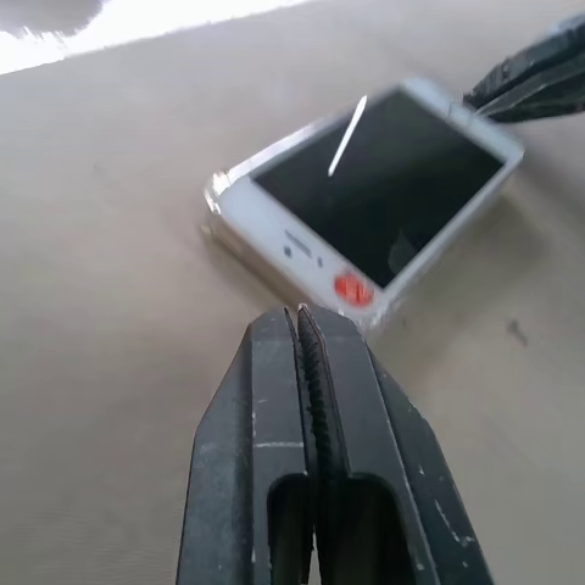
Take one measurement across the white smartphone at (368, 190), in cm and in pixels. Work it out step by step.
Real size ≈ 6.3 cm
Endpoints: (302, 130), (438, 253)
Size in pixels = sqrt((438 - 302)^2 + (253 - 130)^2) = 183 px
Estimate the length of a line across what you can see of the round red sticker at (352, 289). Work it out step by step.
Real size ≈ 1.1 cm
Endpoints: (337, 278), (370, 303)
Size in pixels = sqrt((370 - 337)^2 + (303 - 278)^2) = 41 px
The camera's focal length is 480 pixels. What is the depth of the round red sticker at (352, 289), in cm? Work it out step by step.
Distance from the camera = focal length * real size / size in pixels = 480 * 1.1 / 41 = 12.9 cm
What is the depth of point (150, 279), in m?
0.126
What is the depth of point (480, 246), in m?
0.177
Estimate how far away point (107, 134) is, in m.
0.153
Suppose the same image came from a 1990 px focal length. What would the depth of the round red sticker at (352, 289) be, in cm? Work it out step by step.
Distance from the camera = focal length * real size / size in pixels = 1990 * 1.1 / 41 = 53.4 cm
